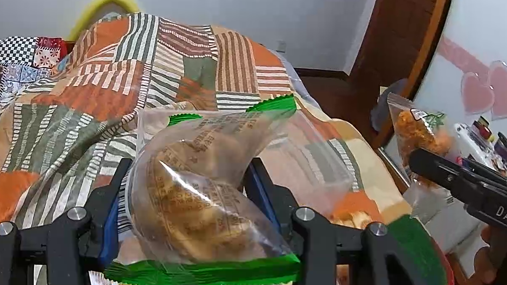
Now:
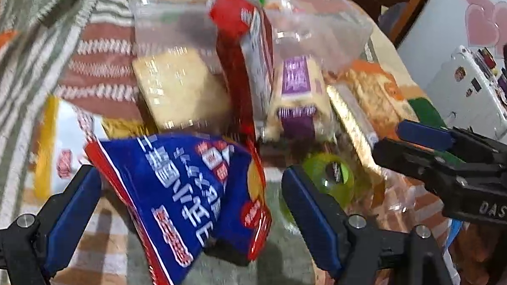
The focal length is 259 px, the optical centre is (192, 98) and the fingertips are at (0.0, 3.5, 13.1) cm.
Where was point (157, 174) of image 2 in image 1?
out of view
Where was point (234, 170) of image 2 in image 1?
out of view
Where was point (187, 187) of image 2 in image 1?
out of view
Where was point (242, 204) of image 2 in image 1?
out of view
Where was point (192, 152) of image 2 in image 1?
out of view
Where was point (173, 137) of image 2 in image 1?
out of view
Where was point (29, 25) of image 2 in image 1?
[45, 174]
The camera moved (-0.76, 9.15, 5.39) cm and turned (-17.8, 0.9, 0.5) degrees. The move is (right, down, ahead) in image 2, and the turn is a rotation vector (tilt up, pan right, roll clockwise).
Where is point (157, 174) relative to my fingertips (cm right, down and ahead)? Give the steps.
In image 1: out of view, so can't triangulate
Depth ~ 12.0 cm
Right of the camera ~ -1.7 cm
Down from the camera ~ 3.7 cm
Offset = (right, down, depth) - fingertips = (-1.7, 3.7, 12.0) - (0.0, 3.5, 13.1) = (-1.7, 0.2, -1.1) cm
Between the fingers? yes
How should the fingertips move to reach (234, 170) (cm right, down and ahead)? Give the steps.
In image 1: out of view, so can't triangulate
Depth ~ 11.8 cm
Right of the camera = (x - centre x) * depth / focal length = (234 - 192) * 11.8 / 259 = 1.9 cm
Down from the camera = (y - centre y) * depth / focal length = (170 - 98) * 11.8 / 259 = 3.3 cm
Offset = (right, down, depth) - fingertips = (1.9, 3.3, 11.8) - (0.0, 3.5, 13.1) = (1.9, -0.2, -1.3) cm
Between the fingers? yes
